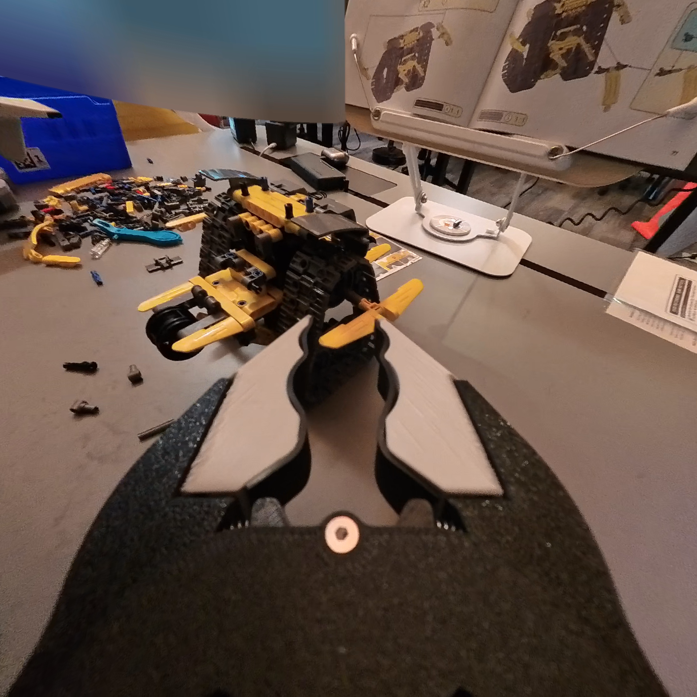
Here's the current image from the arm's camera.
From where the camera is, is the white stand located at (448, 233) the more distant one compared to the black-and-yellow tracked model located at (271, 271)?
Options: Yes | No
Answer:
Yes
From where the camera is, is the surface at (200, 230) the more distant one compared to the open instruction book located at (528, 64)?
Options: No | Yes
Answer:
Yes
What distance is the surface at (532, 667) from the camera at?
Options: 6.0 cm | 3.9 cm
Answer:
3.9 cm
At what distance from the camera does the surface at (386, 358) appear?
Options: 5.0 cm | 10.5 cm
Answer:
10.5 cm
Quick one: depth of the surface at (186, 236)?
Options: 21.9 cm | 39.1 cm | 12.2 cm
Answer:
39.1 cm
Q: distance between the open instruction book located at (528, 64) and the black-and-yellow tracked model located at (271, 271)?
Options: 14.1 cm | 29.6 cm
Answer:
29.6 cm
